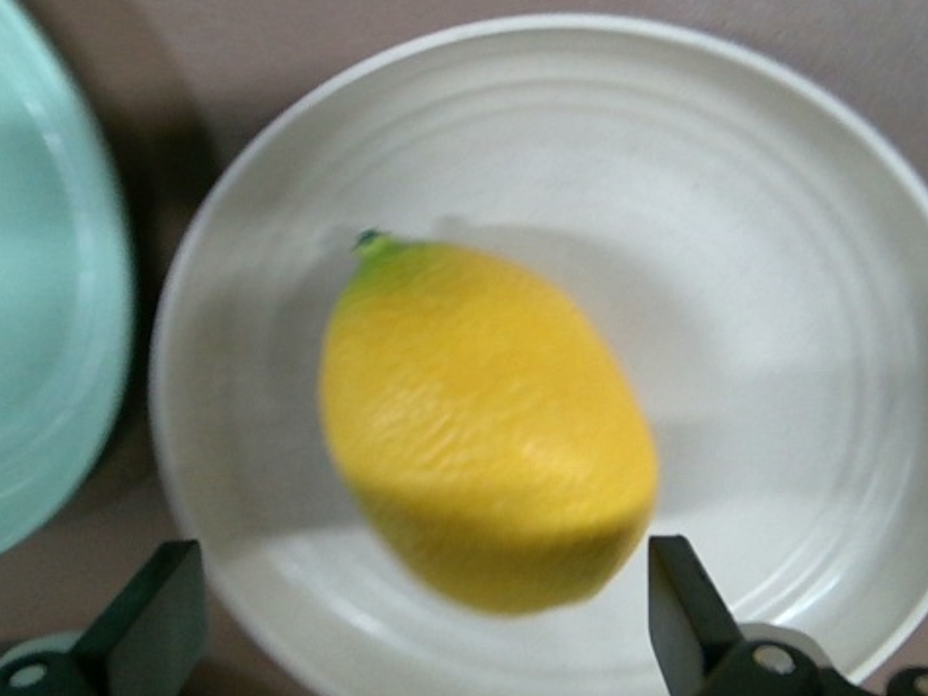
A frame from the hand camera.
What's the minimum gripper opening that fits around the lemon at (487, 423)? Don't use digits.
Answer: six centimetres
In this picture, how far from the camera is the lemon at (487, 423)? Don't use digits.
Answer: fifteen centimetres
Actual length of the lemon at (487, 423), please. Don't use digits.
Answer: ten centimetres
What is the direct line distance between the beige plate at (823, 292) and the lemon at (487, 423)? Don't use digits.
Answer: nine centimetres
